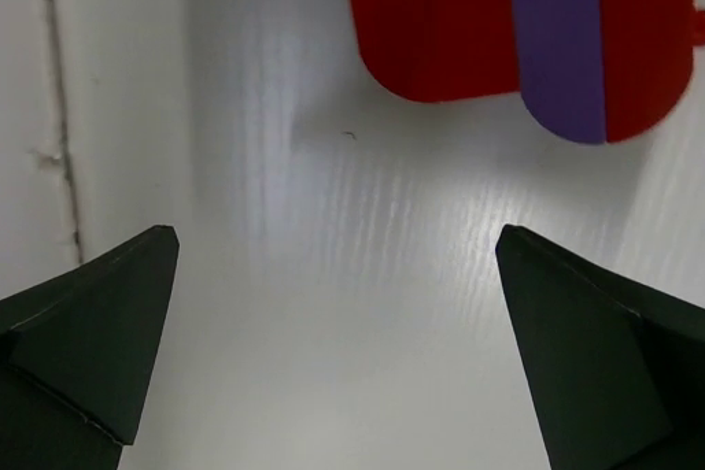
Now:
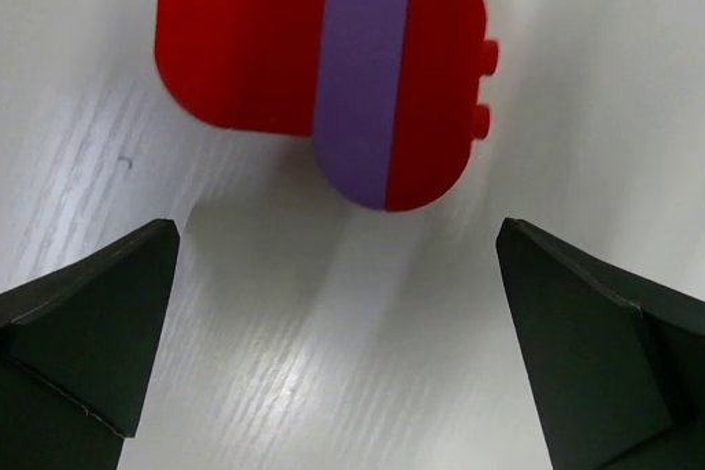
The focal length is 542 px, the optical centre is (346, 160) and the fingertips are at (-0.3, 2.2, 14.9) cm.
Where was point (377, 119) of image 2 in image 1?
[584, 59]
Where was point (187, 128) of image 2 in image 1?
[401, 102]
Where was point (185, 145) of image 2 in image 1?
[402, 114]
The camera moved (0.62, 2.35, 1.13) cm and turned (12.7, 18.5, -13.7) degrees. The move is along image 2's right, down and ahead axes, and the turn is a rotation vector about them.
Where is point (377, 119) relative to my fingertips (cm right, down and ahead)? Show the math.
Same point in image 1: (584, 59)
Lens distortion: small
Corrected for the turn = (584, 59) rotated by (-12.7, -18.5, 13.7) degrees = (397, 217)
Parallax in y = 217 - 119 = 98 px
Pixels from centre = 217 - 160 = 57 px
Depth = (focal length · move down - pixels from centre · move ahead) / parallax = (542 · 2.35 - 57 · 1.13) / 98 = (1273.7 - 64.41) / 98 = 1209.29 / 98 = 12.3 cm
Right of the camera = (x - centre x) · depth / focal length = (377 - 346) · 12.3 / 542 = 0.7 cm
Down from the camera = (y - centre y) · depth / focal length = (119 - 160) · 12.3 / 542 = -0.9 cm
Offset = (right, down, depth) - fingertips = (0.7, -0.9, 12.3) - (-0.3, 2.2, 14.9) = (1.0, -3.1, -2.6) cm
Between the fingers? no
